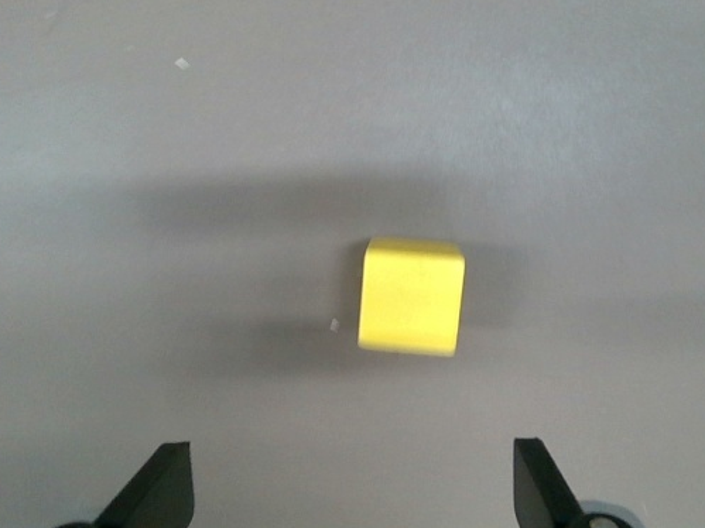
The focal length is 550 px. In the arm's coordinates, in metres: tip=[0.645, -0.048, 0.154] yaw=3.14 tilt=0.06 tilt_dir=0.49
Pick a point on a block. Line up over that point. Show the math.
Block: pixel (411, 287)
Where the gripper would land: (377, 332)
Error right in the image ≈ 0.018 m
Error up in the image ≈ 0.024 m
Image right, in the arm's axes = (cos(yaw), sin(yaw)) = (cos(3.14), sin(3.14)) = (-1.000, 0.002)
Image up, in the arm's axes = (-sin(yaw), cos(yaw)) = (-0.002, -1.000)
Move = error right × image right + error up × image up = 0.018 × (-1.000, 0.002) + 0.024 × (-0.002, -1.000) = (-0.018, -0.024) m
New position = tip + move = (0.645, -0.048) + (-0.018, -0.024) = (0.627, -0.072) m
Distance to move = √((-0.018)² + (-0.024)²) = 0.030 m
Lined up before the move (within 0.02 m)? 0.030 ≥ 0.02, so no
